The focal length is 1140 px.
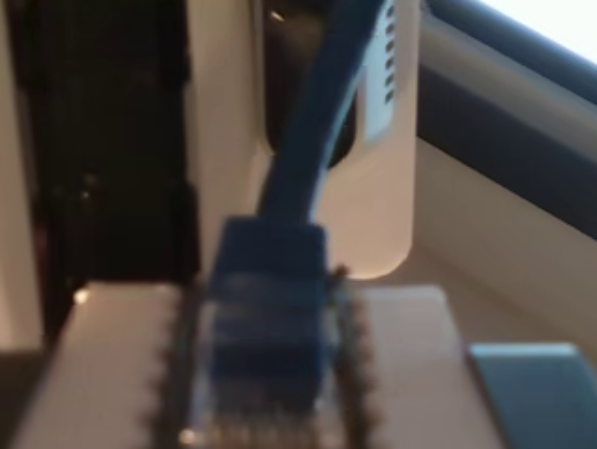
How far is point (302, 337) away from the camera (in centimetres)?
10.8

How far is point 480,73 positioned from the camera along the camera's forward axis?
2718 millimetres

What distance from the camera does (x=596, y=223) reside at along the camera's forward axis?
267.7 cm

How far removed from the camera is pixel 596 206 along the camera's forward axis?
8.764 ft

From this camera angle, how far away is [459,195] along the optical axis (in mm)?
2755

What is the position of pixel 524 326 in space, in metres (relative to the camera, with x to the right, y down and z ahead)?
(0.554, 0.250, 2.788)

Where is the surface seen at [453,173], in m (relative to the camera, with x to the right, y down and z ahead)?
(0.372, -0.122, 2.751)

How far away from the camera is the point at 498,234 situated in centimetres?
274.8

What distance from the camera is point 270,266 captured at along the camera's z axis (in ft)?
0.405

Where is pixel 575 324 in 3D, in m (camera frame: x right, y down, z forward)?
(0.664, 0.241, 2.738)

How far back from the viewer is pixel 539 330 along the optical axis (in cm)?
277.7

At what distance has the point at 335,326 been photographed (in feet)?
0.364
